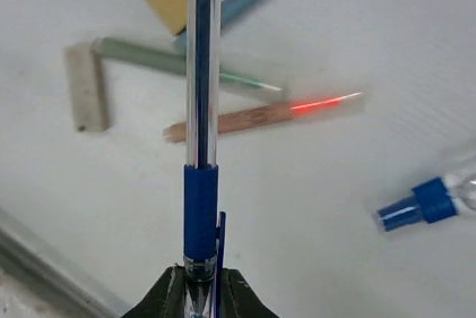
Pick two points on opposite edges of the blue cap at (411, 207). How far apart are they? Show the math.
Physical span ≈ 3.7 cm
Edges: (379, 219), (449, 195)
Apparent span = √((449 - 379)² + (219 - 195)²) = 74 px
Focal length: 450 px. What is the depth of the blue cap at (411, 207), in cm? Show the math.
Depth = focal length · physical span / apparent span = 450 · 3.7 / 74 = 22.5 cm
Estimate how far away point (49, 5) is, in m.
0.279
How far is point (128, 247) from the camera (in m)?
0.328
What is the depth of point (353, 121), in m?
0.252
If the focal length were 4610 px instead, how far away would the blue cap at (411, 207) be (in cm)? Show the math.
Depth = focal length · physical span / apparent span = 4610 · 3.7 / 74 = 230.5 cm
